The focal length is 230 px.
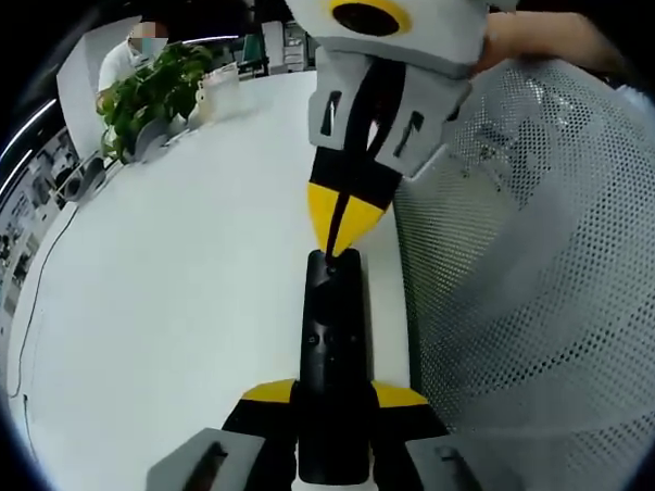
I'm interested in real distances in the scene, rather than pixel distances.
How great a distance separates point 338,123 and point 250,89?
37.20 inches

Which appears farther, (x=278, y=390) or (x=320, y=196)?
(x=320, y=196)

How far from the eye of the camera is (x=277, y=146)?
1.059ft

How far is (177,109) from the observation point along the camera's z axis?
428 mm

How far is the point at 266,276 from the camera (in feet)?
0.569

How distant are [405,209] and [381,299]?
10.0 centimetres

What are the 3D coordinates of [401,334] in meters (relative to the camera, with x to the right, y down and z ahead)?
(0.049, 0.058, 0.138)

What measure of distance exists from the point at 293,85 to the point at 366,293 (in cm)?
86.2

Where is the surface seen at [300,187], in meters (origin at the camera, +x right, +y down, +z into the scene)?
(-0.030, -0.064, 0.246)

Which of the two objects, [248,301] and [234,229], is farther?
[234,229]

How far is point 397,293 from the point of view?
0.157 metres

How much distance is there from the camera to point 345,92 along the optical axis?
0.105m

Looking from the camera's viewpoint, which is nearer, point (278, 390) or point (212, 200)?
point (278, 390)

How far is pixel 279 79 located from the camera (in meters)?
0.873

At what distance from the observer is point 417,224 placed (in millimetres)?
195

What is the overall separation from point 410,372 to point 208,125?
2.014ft

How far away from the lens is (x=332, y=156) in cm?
12.5

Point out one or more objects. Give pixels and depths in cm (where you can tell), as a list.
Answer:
- long black remote control (332, 345): 12.4 cm
- white table (173, 314): 15.3 cm
- grey mesh garment (543, 271)
- potted plant (152, 91)
